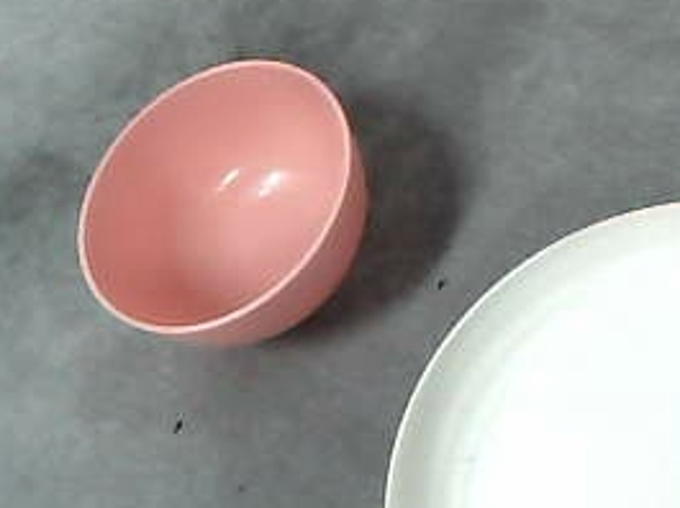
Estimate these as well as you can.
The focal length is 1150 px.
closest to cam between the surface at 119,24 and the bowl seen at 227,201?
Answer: bowl seen at 227,201
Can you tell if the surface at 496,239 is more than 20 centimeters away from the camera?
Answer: Yep
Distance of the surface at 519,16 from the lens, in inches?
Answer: 19.4
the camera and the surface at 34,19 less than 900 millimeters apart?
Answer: Yep
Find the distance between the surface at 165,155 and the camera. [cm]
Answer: 48.5
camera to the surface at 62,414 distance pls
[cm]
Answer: 49.7
